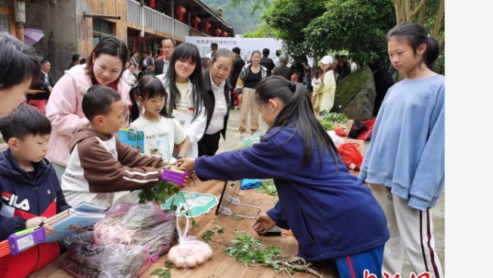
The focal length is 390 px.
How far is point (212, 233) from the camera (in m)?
2.295
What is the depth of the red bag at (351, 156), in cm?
383.0
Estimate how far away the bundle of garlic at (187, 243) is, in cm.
196.4
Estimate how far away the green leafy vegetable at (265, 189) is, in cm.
324.8
